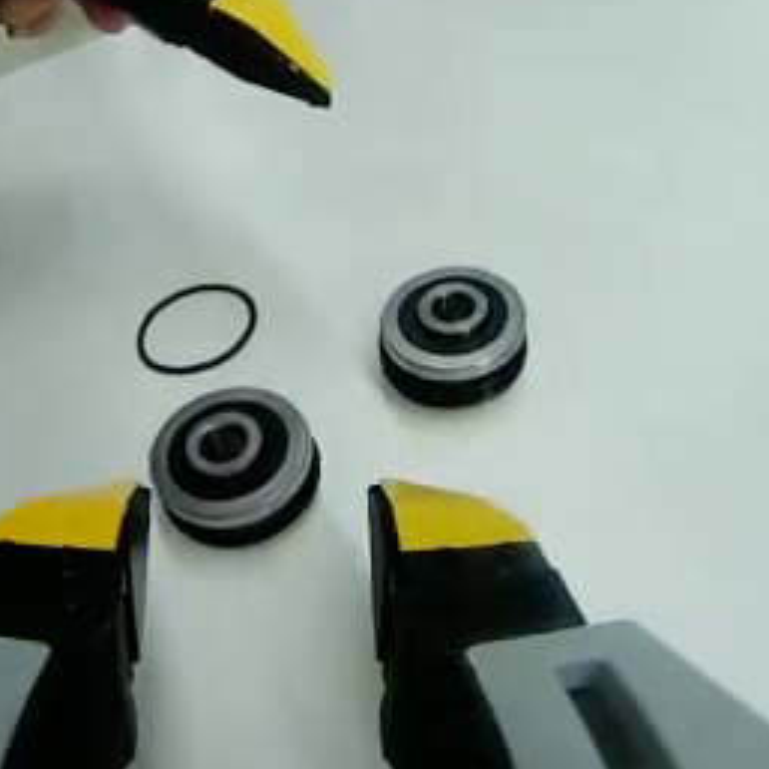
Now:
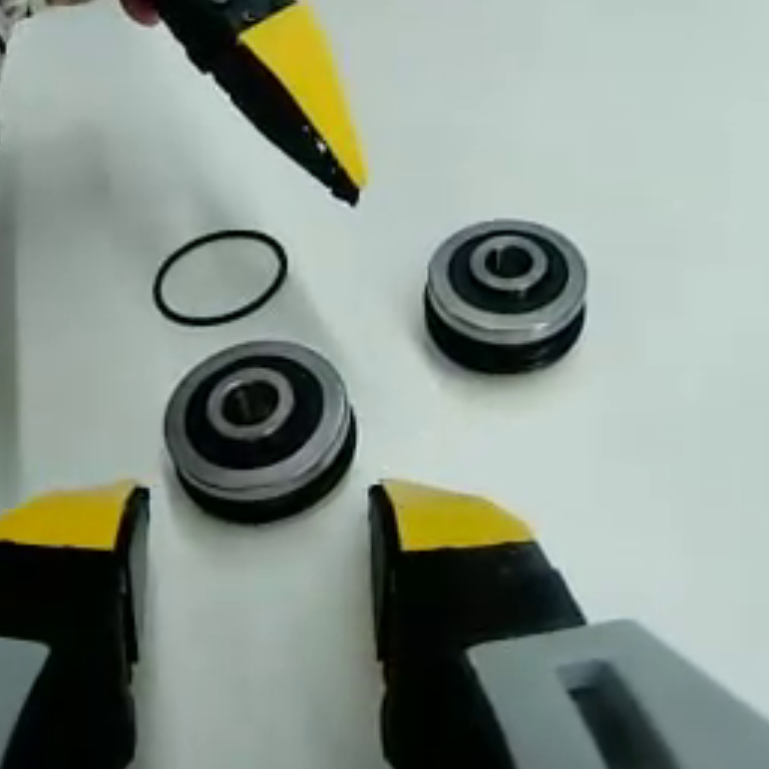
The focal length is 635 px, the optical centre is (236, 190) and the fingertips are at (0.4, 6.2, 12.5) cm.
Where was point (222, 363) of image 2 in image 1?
[198, 409]
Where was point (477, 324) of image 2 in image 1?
[425, 365]
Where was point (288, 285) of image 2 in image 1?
[257, 334]
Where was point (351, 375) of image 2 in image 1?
[314, 412]
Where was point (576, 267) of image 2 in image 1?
[515, 308]
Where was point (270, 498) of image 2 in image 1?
[246, 524]
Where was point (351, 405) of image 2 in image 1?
[314, 440]
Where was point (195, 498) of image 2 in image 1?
[179, 526]
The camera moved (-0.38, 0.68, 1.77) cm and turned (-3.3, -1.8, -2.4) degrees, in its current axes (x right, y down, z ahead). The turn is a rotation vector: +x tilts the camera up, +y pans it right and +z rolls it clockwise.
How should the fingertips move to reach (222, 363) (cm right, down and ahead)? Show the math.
In image 1: (198, 409)
Lens distortion: too large to triangulate
Estimated depth ≈ 15.1 cm
Right of the camera = (x − centre x) × depth ÷ focal length = (222 − 236) × 15.1 ÷ 635 = -0.3 cm
Down from the camera = (y − centre y) × depth ÷ focal length = (363 − 190) × 15.1 ÷ 635 = 4.1 cm
From the fingertips = (right, down, depth) − fingertips = (-0.3, 4.1, 15.1) − (0.4, 6.2, 12.5) = (-0.7, -2.1, 2.6) cm
Between the fingers? no
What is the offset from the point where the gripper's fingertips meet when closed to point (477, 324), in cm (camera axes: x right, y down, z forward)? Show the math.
In image 1: (425, 365)
Lens distortion: too large to triangulate
Estimated depth ≈ 14.2 cm
Right of the camera ≈ 5.8 cm
Down from the camera ≈ 3.2 cm
From the fingertips = (right, down, depth) − fingertips = (5.8, 3.2, 14.2) − (0.4, 6.2, 12.5) = (5.4, -3.0, 1.7) cm
Between the fingers? no
